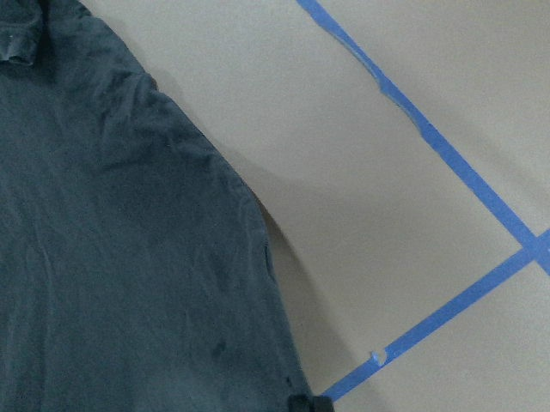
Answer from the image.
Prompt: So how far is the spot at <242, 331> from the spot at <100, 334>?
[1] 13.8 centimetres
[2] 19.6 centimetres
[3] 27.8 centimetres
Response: [1] 13.8 centimetres

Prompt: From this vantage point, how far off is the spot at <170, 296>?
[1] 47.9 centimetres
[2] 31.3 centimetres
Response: [2] 31.3 centimetres

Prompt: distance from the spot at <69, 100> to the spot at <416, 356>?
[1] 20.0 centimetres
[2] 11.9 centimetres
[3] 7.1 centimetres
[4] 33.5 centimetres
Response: [4] 33.5 centimetres

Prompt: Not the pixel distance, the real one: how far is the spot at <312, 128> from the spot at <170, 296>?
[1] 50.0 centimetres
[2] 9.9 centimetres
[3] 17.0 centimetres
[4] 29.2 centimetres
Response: [3] 17.0 centimetres

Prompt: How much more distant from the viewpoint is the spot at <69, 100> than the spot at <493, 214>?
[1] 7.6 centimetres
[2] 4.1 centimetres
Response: [1] 7.6 centimetres

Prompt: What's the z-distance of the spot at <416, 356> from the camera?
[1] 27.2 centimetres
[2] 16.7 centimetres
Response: [1] 27.2 centimetres

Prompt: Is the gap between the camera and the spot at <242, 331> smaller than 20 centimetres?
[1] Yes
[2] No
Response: [2] No

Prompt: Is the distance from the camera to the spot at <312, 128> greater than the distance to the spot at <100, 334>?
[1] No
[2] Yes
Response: [1] No

